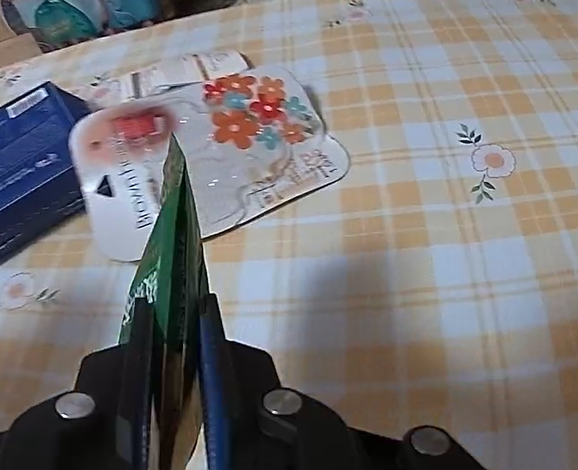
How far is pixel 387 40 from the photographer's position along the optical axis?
15.62 inches

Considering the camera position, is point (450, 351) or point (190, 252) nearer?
point (190, 252)

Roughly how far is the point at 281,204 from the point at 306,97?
0.097m

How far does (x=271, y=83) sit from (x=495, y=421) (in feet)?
0.859

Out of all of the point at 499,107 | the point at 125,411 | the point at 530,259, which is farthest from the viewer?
the point at 499,107

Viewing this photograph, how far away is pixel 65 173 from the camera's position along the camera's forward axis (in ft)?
0.937

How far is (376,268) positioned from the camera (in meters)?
0.255

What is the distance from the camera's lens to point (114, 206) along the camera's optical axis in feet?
0.900

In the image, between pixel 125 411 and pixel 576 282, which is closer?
pixel 125 411

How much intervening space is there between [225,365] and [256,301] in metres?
0.160

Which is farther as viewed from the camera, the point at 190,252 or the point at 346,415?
the point at 346,415

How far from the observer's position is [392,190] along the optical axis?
28.7 cm

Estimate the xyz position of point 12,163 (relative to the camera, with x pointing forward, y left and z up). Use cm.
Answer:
(30.6, 20.0, 5.1)

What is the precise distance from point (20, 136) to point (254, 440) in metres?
0.342

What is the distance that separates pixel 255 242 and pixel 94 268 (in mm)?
103

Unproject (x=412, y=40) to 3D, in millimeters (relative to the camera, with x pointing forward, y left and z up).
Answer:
(390, -116, 165)

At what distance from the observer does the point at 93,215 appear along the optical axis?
0.276m

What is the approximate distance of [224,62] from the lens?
0.393 metres

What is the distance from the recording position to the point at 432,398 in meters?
0.205

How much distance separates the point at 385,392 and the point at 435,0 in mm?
395

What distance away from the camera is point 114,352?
95mm

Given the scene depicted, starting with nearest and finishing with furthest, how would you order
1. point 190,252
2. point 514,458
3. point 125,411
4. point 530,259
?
point 125,411 → point 190,252 → point 514,458 → point 530,259

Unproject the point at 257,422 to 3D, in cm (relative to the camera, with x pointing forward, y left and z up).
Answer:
(8.2, 0.4, -3.4)
